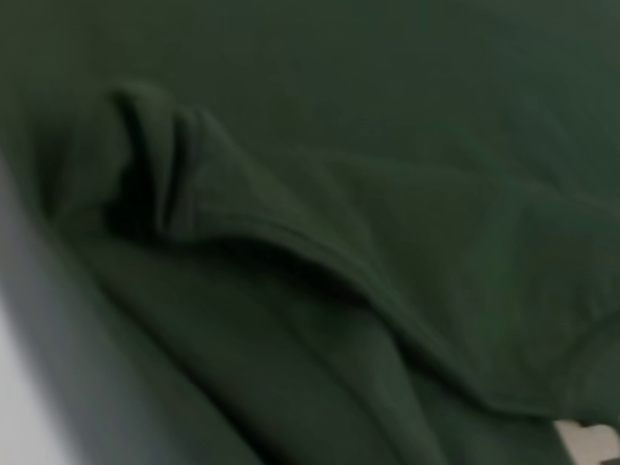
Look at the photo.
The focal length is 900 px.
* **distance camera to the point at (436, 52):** 0.405 metres
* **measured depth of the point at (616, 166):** 0.433 metres
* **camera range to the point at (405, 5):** 0.412 metres
